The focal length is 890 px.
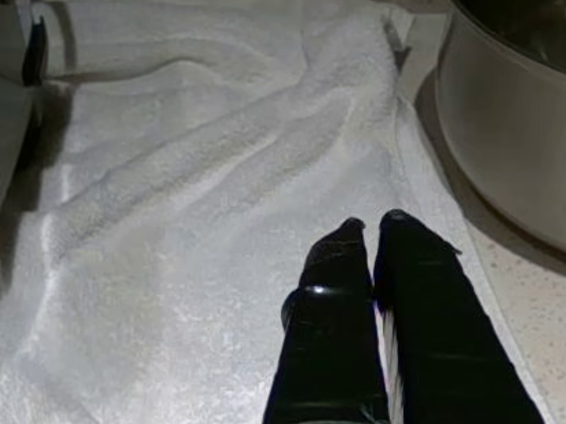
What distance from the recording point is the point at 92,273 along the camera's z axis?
0.429 m

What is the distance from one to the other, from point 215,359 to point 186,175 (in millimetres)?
127

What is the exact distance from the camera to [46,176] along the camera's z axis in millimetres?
481

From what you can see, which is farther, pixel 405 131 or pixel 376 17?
pixel 376 17

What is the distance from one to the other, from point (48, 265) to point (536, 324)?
233 mm

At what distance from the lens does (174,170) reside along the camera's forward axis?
0.485 m

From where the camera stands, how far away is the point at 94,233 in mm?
448

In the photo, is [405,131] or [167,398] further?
[405,131]

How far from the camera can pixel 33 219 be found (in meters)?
0.456

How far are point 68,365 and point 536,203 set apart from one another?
22.5 cm

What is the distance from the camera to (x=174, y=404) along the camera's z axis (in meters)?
0.371

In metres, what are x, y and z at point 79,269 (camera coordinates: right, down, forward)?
(-0.097, 0.029, 0.431)

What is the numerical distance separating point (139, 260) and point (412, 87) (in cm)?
20.4

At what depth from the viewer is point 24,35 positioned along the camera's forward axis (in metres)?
0.454

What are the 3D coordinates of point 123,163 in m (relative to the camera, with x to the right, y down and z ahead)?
(-0.086, -0.025, 0.488)

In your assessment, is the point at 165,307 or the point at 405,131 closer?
the point at 165,307

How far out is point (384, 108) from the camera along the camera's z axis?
0.520m

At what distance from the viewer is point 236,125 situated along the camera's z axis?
20.17 inches

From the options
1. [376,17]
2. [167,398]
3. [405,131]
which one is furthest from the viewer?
[376,17]

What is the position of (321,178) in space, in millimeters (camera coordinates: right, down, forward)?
(22, -17, 483)

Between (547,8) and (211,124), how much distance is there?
0.208 m

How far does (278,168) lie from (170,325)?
12.4 cm

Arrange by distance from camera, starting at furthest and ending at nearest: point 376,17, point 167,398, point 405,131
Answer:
1. point 376,17
2. point 405,131
3. point 167,398
